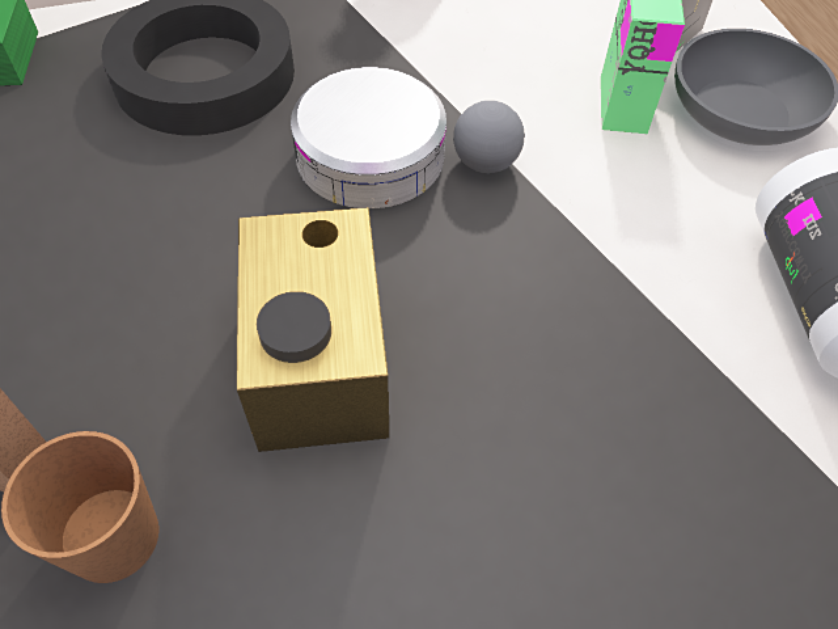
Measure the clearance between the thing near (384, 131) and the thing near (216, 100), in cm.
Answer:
3 cm
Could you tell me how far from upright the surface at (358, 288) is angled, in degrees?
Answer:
90 degrees
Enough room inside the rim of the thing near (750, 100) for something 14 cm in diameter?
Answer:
no
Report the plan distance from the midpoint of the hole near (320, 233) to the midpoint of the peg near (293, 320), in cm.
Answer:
5 cm
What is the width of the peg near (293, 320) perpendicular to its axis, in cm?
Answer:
3 cm
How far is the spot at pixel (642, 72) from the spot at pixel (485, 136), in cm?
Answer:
10 cm
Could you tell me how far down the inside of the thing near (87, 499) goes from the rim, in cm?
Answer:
4 cm
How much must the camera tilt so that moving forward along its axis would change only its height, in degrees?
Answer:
35 degrees
